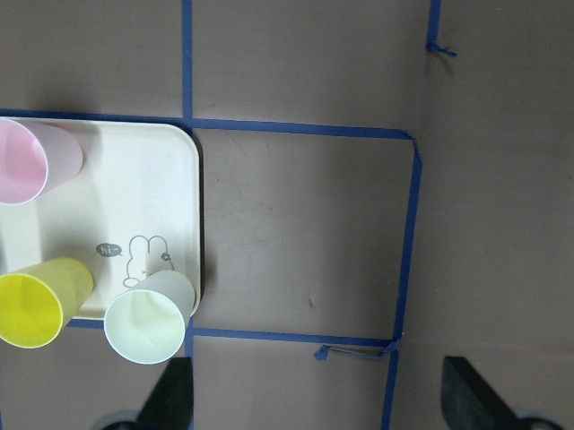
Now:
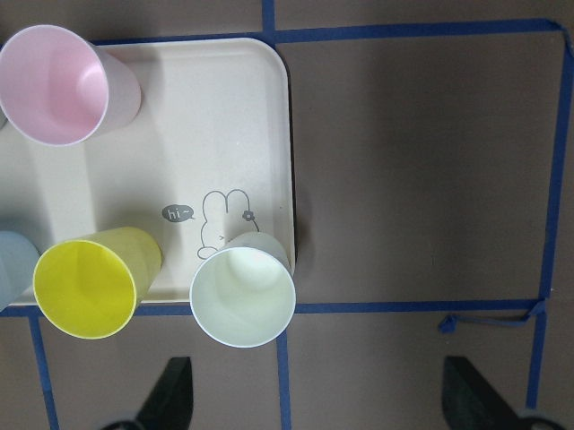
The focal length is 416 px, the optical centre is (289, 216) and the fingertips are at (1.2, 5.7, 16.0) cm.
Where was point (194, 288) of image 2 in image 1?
[108, 316]
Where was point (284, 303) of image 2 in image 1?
[181, 332]
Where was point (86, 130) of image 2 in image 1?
[35, 189]
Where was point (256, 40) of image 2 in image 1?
[175, 127]
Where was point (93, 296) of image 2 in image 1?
[32, 312]
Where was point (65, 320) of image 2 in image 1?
[7, 333]
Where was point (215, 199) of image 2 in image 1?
[140, 242]
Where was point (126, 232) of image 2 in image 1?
[62, 264]
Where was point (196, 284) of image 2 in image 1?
[111, 313]
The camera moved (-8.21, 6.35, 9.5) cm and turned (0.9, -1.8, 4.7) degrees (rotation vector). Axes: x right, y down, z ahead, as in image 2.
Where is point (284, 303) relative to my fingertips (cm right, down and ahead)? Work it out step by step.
Same point in image 1: (181, 332)
Lens distortion: small
With the camera's turn undone = (181, 332) rotated by (-0.9, 1.8, -4.7) degrees = (204, 346)
Disparity in x = 204 − 284 = -80 px
Pixels from centre = 204 − 289 = -85 px
Depth = (focal length × move right − pixels from centre × move ahead) ÷ disparity = (416 × (-8.21) − (-85) × 9.5) ÷ (-80) = (-3415.36 − (-807.5)) ÷ (-80) = -2607.86 ÷ (-80) = 32.6 cm
Right of the camera = (x − centre x) × depth ÷ focal length = (284 − 289) × 32.6 ÷ 416 = -0.4 cm
Down from the camera = (y − centre y) × depth ÷ focal length = (303 − 216) × 32.6 ÷ 416 = 6.8 cm
From the fingertips = (right, down, depth) − fingertips = (-0.4, 6.8, 32.6) − (1.2, 5.7, 16.0) = (-1.6, 1.1, 16.6) cm
Between the fingers? no
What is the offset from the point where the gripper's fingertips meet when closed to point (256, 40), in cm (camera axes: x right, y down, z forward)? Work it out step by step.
Same point in image 1: (175, 127)
Lens distortion: small
With the camera's turn undone = (175, 127) rotated by (-0.9, 1.8, -4.7) degrees = (183, 143)
Disparity in y = 143 − 40 = 103 px
Pixels from centre = 143 − 216 = -73 px
Depth = (focal length × move down − pixels from centre × move ahead) ÷ disparity = (416 × 6.35 − (-73) × 9.5) ÷ 103 = (2641.6 − (-693.5)) ÷ 103 = 3335.1 ÷ 103 = 32.4 cm
Right of the camera = (x − centre x) × depth ÷ focal length = (256 − 289) × 32.4 ÷ 416 = -2.6 cm
Down from the camera = (y − centre y) × depth ÷ focal length = (40 − 216) × 32.4 ÷ 416 = -13.7 cm
From the fingertips = (right, down, depth) − fingertips = (-2.6, -13.7, 32.4) − (1.2, 5.7, 16.0) = (-3.8, -19.4, 16.4) cm
Between the fingers? no
